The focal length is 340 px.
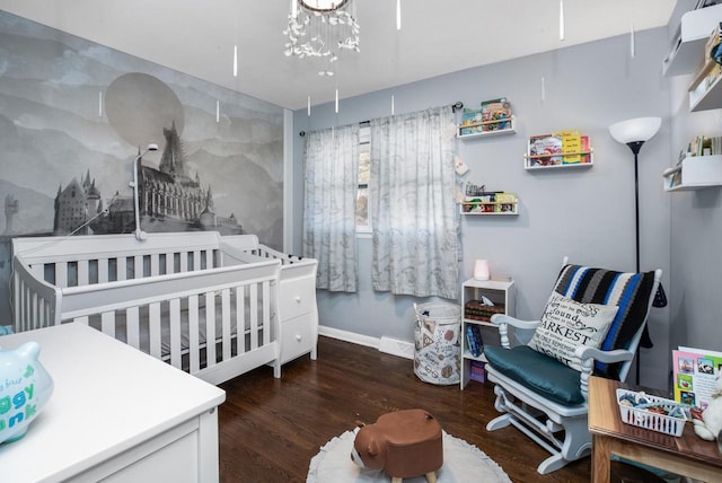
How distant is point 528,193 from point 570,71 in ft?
2.81

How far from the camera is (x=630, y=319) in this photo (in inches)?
67.3

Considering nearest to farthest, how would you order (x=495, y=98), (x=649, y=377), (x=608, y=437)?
(x=608, y=437) → (x=649, y=377) → (x=495, y=98)

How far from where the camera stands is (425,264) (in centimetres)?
288

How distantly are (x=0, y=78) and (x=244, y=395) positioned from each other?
235 cm

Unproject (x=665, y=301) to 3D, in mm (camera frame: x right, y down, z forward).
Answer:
(1635, 325, 1852)

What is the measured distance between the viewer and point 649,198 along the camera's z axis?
2141 millimetres

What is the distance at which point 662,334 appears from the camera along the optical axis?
2117 mm

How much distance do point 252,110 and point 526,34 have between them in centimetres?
238

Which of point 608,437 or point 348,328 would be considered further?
point 348,328

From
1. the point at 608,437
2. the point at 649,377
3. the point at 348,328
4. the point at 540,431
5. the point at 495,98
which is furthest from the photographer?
the point at 348,328

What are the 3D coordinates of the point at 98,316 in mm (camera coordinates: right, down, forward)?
(-1514, 433, 1987)

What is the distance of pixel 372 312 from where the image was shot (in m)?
3.24

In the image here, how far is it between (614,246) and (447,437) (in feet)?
5.28

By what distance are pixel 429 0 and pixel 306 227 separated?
2.25 m

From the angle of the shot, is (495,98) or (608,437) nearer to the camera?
(608,437)

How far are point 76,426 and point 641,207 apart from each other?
2.80m

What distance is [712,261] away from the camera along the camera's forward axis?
1.44m

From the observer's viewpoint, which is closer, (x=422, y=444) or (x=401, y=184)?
(x=422, y=444)

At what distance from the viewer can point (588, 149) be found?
2262 millimetres

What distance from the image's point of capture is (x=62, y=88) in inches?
85.7

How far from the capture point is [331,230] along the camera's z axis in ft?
11.1

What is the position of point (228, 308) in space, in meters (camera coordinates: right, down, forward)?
(-0.85, 0.43, 2.20)
